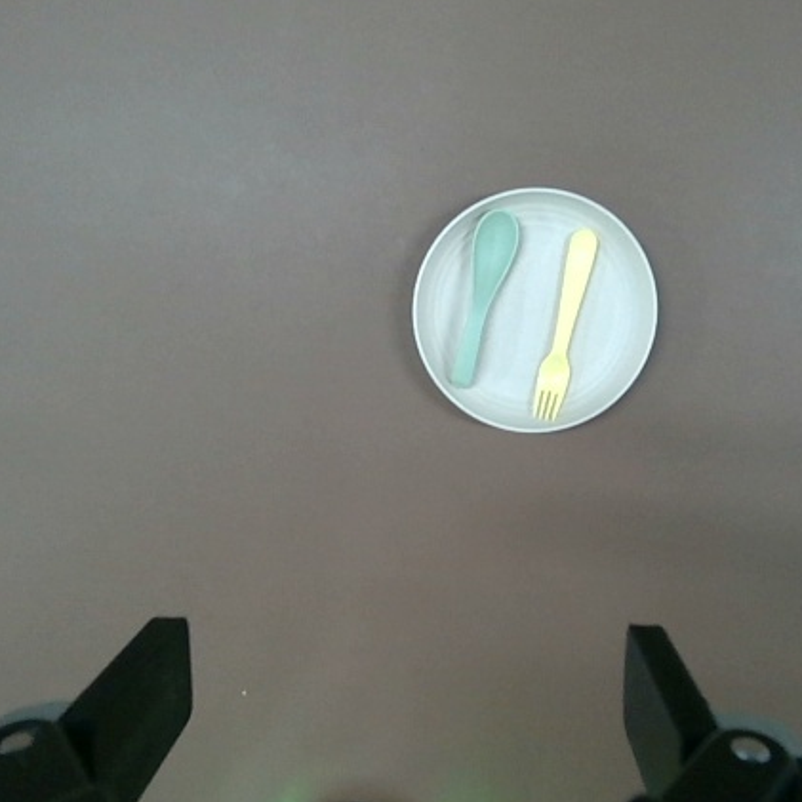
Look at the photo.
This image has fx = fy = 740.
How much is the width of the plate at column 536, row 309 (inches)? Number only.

8.1

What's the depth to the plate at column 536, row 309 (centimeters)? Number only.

62.7

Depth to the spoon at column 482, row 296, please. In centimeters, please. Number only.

61.4

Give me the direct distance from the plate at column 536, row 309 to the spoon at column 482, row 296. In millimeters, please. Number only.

49

